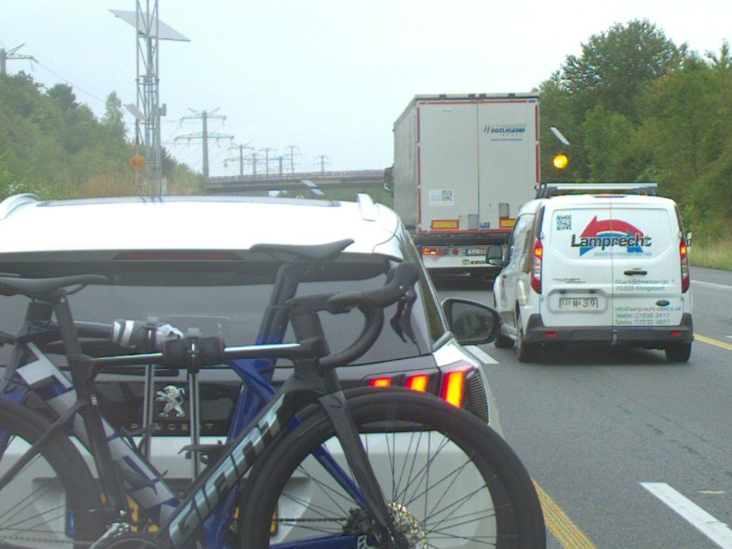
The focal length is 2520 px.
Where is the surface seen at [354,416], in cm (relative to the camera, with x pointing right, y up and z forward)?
(-2, -32, 570)

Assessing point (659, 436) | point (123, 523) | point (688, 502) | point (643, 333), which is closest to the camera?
point (123, 523)

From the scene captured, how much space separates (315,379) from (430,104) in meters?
46.5

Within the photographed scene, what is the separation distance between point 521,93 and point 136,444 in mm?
45979

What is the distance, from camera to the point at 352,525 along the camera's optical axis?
623 centimetres

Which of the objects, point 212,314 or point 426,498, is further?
point 426,498

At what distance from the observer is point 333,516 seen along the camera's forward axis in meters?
6.22

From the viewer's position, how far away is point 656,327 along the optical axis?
83.7ft

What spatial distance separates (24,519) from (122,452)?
0.64 m

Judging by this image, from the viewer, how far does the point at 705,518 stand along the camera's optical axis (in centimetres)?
1288

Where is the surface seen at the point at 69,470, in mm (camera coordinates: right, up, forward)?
(-653, -430, 5550)

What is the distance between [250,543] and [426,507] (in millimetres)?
555

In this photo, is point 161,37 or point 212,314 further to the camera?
point 161,37

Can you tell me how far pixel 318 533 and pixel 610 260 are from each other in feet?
64.1

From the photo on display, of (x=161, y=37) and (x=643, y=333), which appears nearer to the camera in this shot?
(x=643, y=333)

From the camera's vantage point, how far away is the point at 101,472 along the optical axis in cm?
609

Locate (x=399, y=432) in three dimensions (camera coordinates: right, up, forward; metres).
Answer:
(0.08, -0.35, 5.64)

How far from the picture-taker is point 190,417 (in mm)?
6108

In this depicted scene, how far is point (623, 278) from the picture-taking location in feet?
83.7

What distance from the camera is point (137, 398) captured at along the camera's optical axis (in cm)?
599

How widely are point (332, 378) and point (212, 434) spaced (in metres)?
0.46

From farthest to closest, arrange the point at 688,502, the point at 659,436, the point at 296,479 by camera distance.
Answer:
1. the point at 659,436
2. the point at 688,502
3. the point at 296,479

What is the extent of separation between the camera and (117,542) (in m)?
5.68
